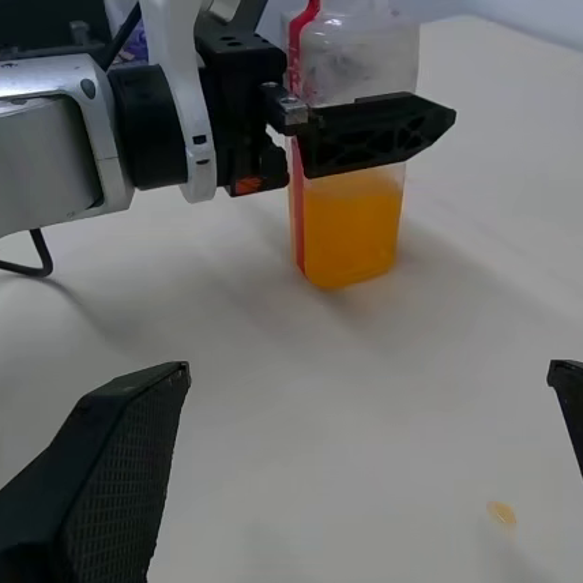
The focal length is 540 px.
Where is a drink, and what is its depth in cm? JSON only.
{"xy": [348, 232], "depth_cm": 28.0}
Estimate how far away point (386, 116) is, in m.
0.228
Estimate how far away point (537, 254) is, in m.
0.326
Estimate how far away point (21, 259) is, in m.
0.319
